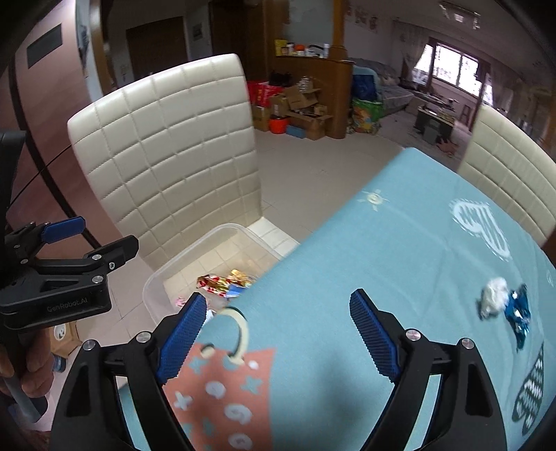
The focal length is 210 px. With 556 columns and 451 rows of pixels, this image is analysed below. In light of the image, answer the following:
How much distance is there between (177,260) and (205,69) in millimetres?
406

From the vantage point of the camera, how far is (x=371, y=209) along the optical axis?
0.277 m

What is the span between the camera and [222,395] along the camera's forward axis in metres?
0.141

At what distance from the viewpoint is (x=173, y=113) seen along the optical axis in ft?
1.104

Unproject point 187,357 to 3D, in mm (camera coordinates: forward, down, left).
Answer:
(162, 114, 84)

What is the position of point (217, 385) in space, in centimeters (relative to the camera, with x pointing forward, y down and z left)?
(14.8, 13.0, 5.3)

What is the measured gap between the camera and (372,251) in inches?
9.18

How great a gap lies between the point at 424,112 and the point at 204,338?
11.061 ft

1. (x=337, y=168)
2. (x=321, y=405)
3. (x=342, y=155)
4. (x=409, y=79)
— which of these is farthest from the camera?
(x=409, y=79)

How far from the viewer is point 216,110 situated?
38.4 cm

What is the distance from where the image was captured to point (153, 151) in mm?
349

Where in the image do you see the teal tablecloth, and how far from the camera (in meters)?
[400,250], 0.232 meters

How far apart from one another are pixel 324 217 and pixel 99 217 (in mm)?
1461

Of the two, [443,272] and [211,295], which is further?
[211,295]

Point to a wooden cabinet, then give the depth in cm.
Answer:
(334, 86), 163.5 cm

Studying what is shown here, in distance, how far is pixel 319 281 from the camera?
213 millimetres

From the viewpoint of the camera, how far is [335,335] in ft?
0.577

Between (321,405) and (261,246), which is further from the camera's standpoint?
(261,246)

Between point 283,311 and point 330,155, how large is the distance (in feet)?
6.176

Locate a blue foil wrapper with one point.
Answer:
(520, 311)

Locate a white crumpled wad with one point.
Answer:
[493,297]
